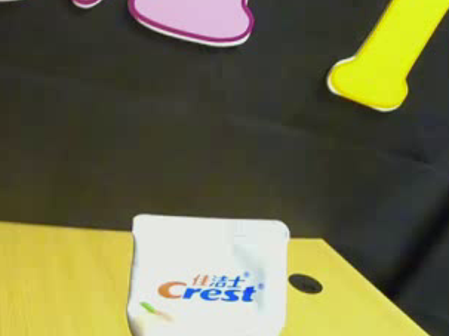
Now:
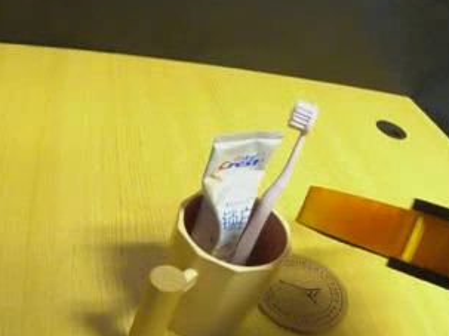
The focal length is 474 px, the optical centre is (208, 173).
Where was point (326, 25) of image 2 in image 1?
[226, 178]
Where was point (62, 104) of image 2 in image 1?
out of view
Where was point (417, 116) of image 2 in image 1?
[332, 260]
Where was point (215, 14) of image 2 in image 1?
[103, 174]
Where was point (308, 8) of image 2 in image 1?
[205, 162]
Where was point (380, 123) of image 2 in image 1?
[291, 276]
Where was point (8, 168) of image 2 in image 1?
out of view
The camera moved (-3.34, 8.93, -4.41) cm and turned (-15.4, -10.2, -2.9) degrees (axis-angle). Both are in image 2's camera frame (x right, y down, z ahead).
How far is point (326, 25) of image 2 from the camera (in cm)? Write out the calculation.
In image 1: (226, 178)
Lens distortion: too large to triangulate
Depth by eye: about 65.0 cm
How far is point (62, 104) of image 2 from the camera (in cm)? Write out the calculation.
In image 1: out of view, so can't triangulate
Depth by eye: about 53.2 cm
